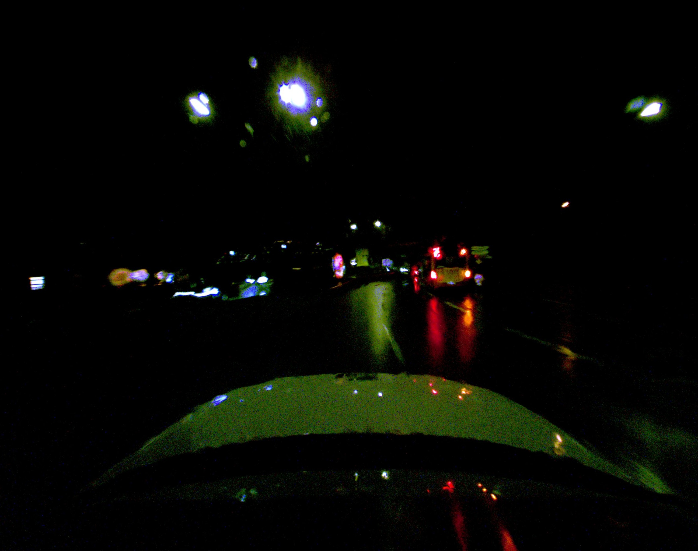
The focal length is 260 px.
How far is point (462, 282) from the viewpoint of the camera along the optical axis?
17.9m

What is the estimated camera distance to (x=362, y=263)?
46297 mm

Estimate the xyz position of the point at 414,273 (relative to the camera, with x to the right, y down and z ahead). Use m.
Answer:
(13.07, -0.13, 55.91)

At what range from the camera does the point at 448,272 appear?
59.2ft

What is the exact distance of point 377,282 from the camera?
4599cm

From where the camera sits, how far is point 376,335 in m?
6.35

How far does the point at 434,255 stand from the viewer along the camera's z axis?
1818cm

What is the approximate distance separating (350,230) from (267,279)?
21.0 meters

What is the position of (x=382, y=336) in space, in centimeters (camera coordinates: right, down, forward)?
(69, 146, 621)

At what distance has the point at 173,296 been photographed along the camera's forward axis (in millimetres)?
19458

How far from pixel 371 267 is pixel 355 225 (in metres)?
7.82

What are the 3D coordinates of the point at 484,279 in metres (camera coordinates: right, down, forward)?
(10.70, 0.43, 21.44)

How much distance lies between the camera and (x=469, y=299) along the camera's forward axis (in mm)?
17733

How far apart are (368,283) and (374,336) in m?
39.9

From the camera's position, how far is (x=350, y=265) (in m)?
46.5
